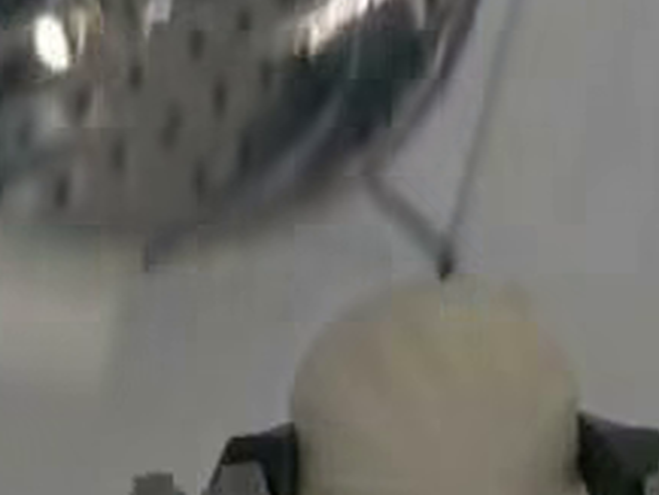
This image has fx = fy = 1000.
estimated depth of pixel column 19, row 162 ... 35.5 centimetres
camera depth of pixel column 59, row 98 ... 36.4 centimetres
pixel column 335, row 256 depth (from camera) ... 59.8 centimetres
